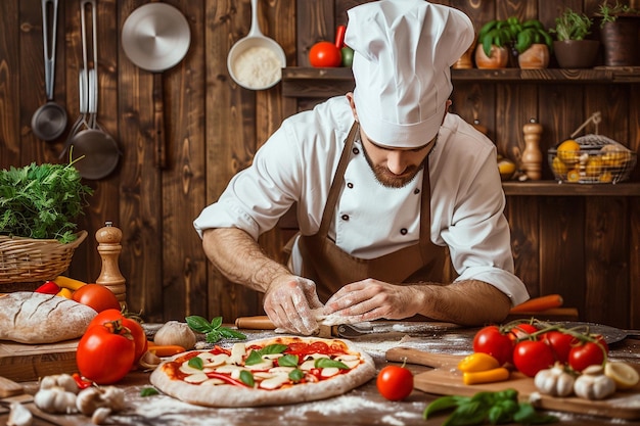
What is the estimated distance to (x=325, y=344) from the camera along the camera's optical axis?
199 centimetres

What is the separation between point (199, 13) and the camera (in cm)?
397

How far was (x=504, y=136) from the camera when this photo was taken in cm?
394

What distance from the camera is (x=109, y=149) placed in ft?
13.0

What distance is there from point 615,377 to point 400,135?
985 mm

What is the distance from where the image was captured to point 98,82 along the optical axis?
4000 millimetres

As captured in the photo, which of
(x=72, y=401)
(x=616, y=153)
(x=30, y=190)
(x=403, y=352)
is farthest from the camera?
(x=616, y=153)

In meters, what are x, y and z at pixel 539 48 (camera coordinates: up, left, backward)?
(0.75, -1.00, -3.69)

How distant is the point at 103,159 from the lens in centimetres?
398

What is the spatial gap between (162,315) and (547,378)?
2.84m

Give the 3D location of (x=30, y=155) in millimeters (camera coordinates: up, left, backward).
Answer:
(284, 1439, -4020)

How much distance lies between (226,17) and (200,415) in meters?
2.80

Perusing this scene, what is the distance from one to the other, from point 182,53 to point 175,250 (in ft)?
3.20

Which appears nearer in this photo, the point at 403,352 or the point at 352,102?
the point at 403,352

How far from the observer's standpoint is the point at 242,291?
407 centimetres

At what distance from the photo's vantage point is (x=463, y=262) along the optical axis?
2.63 m

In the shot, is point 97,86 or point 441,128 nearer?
point 441,128

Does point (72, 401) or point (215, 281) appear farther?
point (215, 281)

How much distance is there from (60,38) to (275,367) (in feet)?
9.14

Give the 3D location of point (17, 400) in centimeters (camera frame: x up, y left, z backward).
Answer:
(-37, 59, -157)

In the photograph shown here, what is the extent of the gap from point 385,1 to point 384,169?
1.66 feet

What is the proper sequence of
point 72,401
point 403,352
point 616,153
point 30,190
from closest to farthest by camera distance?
point 72,401, point 403,352, point 30,190, point 616,153

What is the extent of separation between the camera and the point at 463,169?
2631mm
